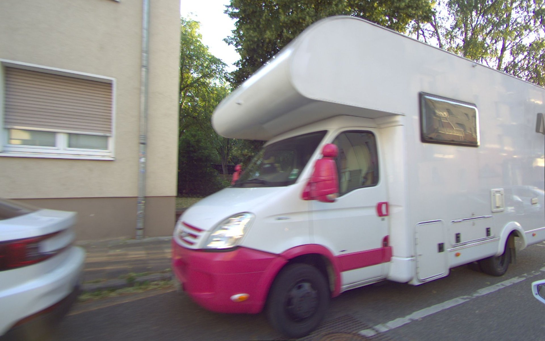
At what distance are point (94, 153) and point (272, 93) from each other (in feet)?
16.0

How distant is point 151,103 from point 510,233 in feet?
23.1

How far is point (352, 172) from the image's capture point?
353 centimetres

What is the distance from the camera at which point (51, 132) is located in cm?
541

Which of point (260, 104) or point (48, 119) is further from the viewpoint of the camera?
point (48, 119)

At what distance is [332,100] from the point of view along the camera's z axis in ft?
8.92

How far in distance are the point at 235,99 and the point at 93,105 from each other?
4148 mm

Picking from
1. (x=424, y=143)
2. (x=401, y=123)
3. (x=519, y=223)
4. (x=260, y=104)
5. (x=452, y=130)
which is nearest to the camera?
(x=260, y=104)

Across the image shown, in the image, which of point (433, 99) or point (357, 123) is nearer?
point (357, 123)

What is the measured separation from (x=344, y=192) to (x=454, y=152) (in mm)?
1939

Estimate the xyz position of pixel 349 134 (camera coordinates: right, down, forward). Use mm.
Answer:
(963, -471, 3584)

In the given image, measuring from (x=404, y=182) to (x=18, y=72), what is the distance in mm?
6779

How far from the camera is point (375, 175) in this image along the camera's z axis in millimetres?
3253

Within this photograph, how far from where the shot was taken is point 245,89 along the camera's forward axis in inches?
114

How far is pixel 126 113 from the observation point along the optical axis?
5.74 m

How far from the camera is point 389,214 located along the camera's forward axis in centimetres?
316

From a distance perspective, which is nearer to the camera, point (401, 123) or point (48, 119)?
point (401, 123)

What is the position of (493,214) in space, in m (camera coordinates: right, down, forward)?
(3.33, 0.61, 4.25)

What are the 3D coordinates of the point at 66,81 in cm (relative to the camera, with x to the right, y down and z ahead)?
(-413, -174, 555)

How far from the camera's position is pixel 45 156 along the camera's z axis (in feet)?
16.8

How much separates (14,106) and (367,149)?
6.20 m

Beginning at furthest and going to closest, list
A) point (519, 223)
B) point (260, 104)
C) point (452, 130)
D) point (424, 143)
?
1. point (519, 223)
2. point (452, 130)
3. point (424, 143)
4. point (260, 104)

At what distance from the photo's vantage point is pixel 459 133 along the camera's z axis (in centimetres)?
403
